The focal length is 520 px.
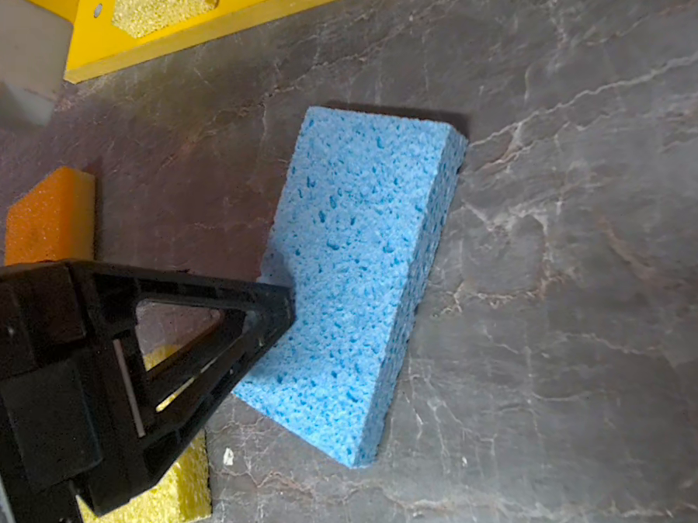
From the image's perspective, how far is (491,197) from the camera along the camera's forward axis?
185 millimetres

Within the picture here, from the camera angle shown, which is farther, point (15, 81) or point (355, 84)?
point (355, 84)

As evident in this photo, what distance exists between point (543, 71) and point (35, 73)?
158 millimetres

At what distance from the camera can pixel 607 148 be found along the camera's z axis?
162 mm

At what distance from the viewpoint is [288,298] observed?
0.211 meters

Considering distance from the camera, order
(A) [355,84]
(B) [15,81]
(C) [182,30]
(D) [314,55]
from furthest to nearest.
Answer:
(C) [182,30], (D) [314,55], (A) [355,84], (B) [15,81]

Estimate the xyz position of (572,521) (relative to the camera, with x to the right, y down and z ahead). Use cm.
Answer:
(6.7, 7.3, 14.5)

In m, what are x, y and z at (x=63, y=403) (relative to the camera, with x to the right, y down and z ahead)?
(-0.067, 0.032, 0.134)

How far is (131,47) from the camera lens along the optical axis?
13.73 inches

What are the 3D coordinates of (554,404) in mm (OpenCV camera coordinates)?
(65, 42, 155)

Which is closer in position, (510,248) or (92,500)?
(92,500)

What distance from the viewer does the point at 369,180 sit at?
0.671ft

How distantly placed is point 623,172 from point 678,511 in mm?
94

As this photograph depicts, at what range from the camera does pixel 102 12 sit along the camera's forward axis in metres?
0.382

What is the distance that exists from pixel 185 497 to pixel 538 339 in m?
0.167

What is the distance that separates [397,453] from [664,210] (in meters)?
0.118

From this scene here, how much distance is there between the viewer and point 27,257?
14.07 inches

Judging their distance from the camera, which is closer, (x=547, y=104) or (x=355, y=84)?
(x=547, y=104)

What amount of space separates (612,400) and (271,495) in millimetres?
144

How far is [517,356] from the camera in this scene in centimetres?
16.6

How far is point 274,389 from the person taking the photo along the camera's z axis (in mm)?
213

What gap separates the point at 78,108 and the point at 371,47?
0.856 feet

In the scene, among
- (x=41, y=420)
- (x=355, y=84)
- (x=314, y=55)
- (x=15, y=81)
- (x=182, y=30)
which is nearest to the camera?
(x=41, y=420)
